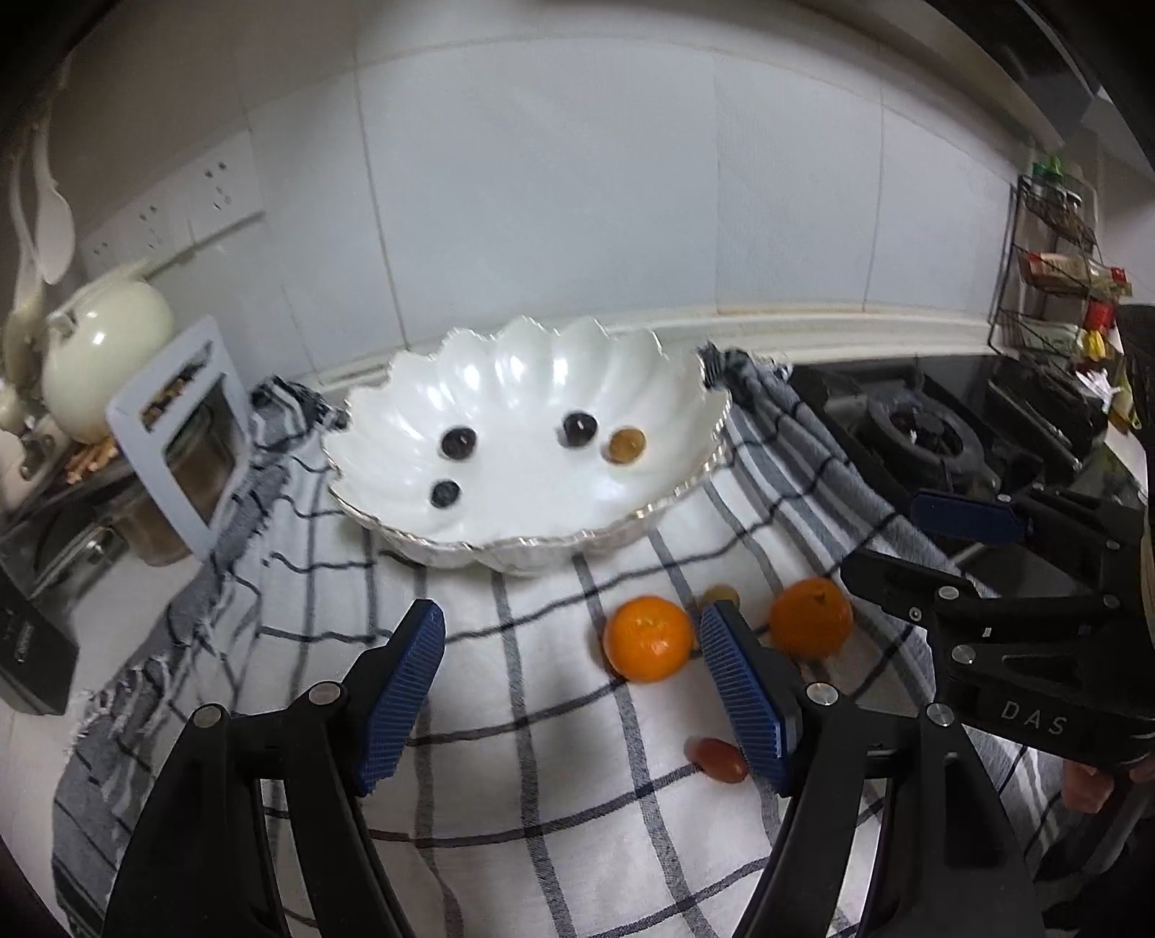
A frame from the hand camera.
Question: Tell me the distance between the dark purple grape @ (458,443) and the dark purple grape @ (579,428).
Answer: 0.095 meters

